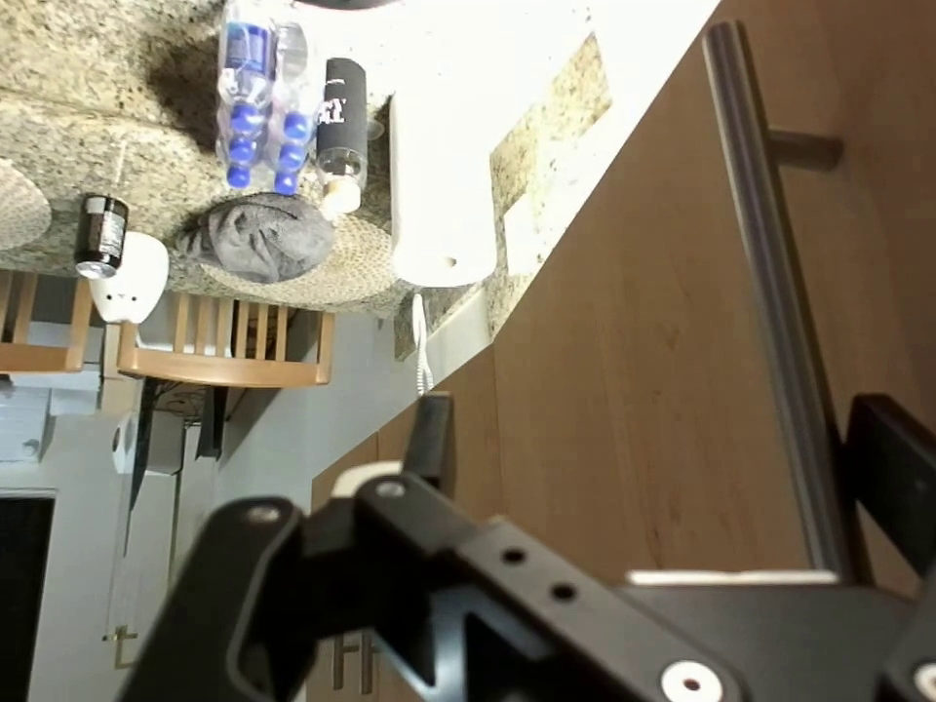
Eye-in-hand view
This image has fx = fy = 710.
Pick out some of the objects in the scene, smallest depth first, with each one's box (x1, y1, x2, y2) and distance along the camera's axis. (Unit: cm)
- plastic water bottle: [217, 0, 276, 187]; 91.2 cm
- plastic water bottle: [265, 21, 324, 195]; 92.7 cm
- black can: [75, 195, 129, 279]; 110.7 cm
- gray cloth: [178, 193, 334, 284]; 117.1 cm
- round woven placemat: [202, 215, 397, 307]; 140.8 cm
- wooden chair: [116, 293, 334, 387]; 174.8 cm

